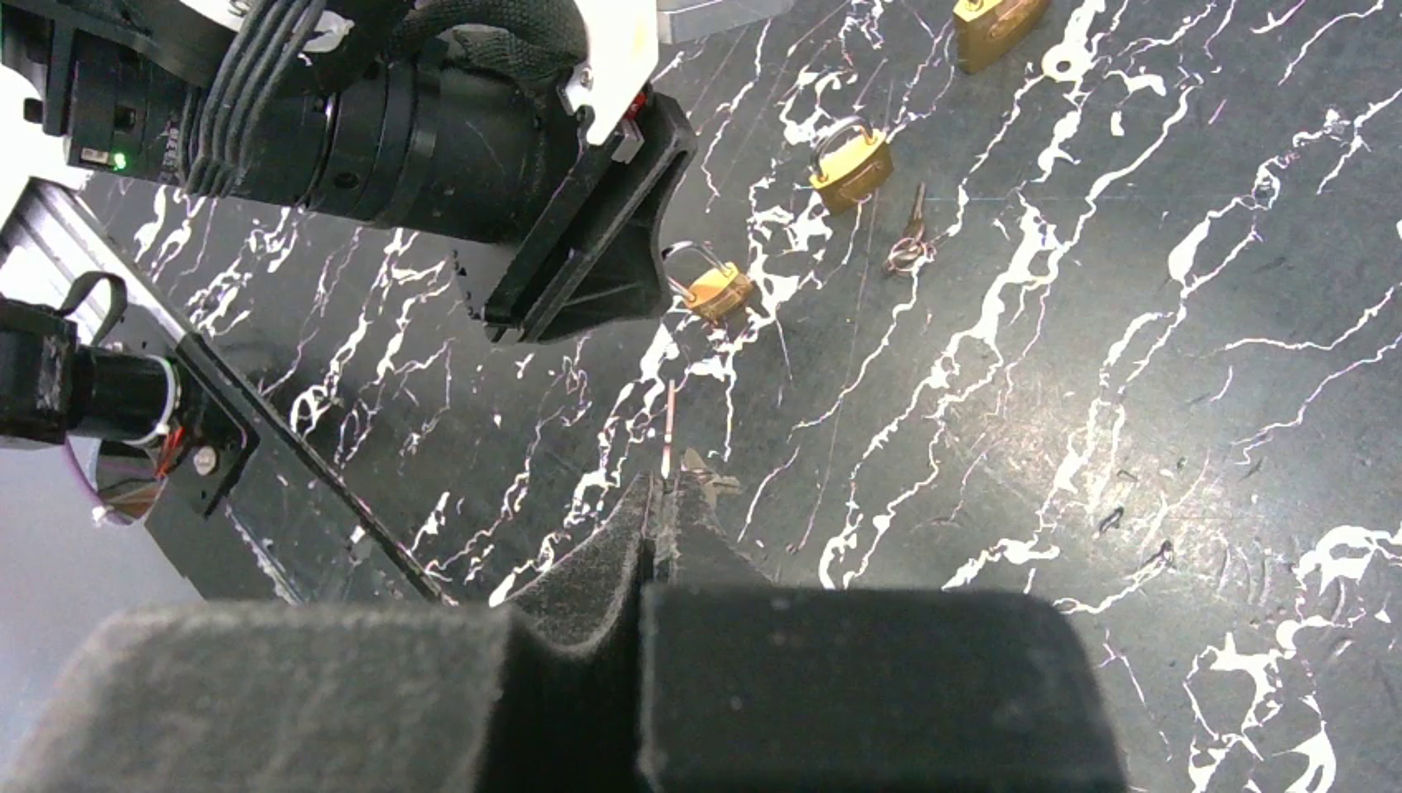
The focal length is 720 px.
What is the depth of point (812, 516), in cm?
33.1
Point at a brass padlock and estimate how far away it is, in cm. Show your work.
Position in the image: (853, 169)
Edge pixels: (814, 185), (887, 137)
Size in the image = √((887 - 814)² + (185 - 137)²) = 87 px
Physical size ≈ 3.7 cm
Depth = focal length · physical size / size in the image = 720 · 3.7 / 87 = 30.6 cm
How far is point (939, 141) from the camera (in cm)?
33.5
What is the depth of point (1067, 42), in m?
0.32
